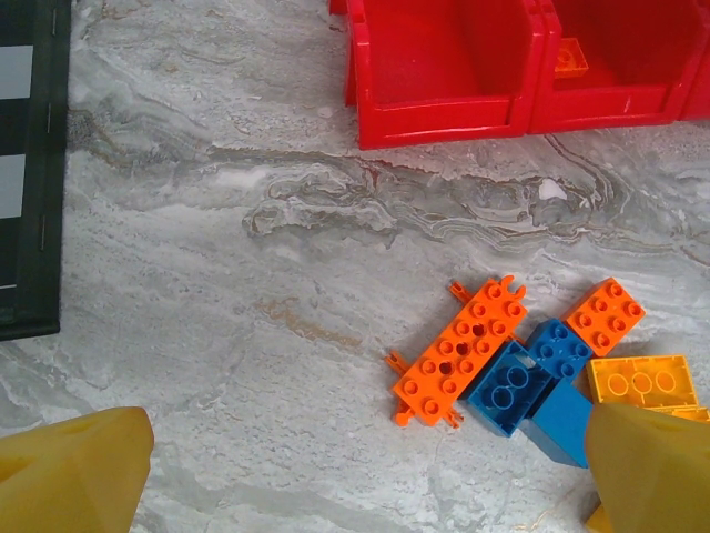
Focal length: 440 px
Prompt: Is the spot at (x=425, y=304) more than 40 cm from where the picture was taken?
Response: no

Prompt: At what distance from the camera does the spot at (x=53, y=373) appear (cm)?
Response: Approximately 25.3 cm.

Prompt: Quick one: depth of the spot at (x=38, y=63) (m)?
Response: 0.274 m from the camera.

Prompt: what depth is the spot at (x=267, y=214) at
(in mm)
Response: I'd estimate 297 mm.

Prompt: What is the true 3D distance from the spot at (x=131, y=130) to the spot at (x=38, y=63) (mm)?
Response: 63 mm or so.

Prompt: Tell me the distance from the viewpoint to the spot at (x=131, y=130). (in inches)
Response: Depth: 12.1 in.

